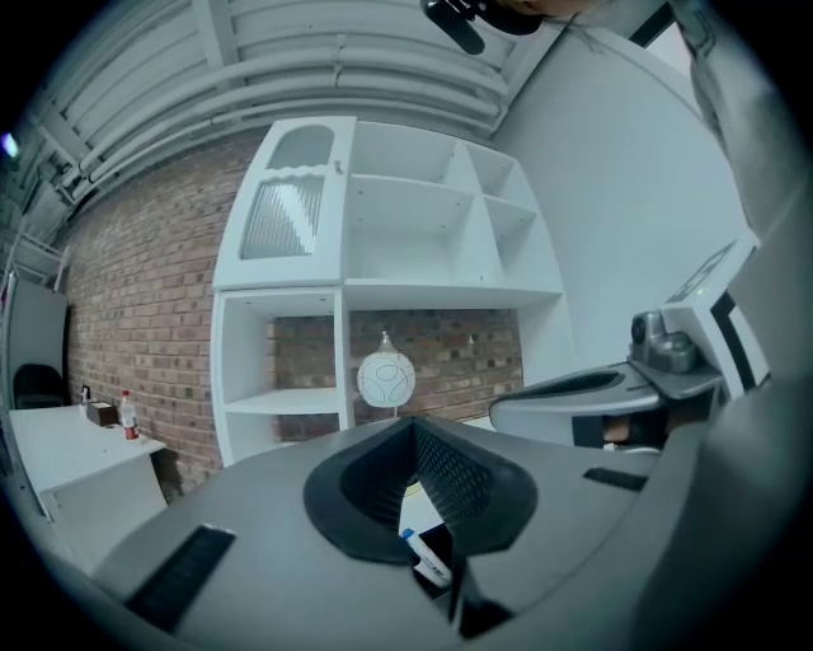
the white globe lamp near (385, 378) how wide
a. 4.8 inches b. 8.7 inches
a
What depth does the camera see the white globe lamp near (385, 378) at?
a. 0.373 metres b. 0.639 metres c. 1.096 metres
a
